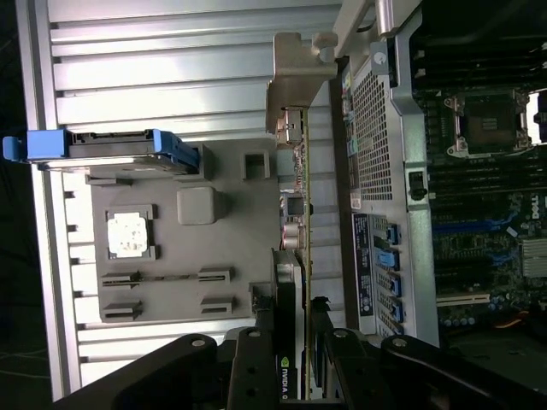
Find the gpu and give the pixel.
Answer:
[301,197]

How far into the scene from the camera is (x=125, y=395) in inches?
3.07

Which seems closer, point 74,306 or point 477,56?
point 477,56

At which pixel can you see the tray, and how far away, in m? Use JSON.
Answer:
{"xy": [231, 248], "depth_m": 0.396}

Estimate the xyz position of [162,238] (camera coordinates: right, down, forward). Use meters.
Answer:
(-0.128, 0.034, 0.392)

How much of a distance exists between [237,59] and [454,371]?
1.272ft

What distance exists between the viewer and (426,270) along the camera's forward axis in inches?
9.22

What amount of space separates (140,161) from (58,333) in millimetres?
287

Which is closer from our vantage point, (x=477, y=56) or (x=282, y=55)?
(x=282, y=55)

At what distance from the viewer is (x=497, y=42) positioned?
14.82 inches

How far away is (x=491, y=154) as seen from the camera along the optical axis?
38.1 centimetres

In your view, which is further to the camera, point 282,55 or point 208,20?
point 208,20

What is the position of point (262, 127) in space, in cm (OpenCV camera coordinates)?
(-1.2, -9.6, 39.7)

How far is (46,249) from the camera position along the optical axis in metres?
0.40

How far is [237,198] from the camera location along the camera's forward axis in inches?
15.53

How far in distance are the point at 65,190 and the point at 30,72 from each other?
5.76 inches

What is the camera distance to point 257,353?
9.6 cm

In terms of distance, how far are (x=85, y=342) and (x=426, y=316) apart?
0.39 meters

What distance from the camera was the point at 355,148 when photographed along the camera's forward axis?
0.35m
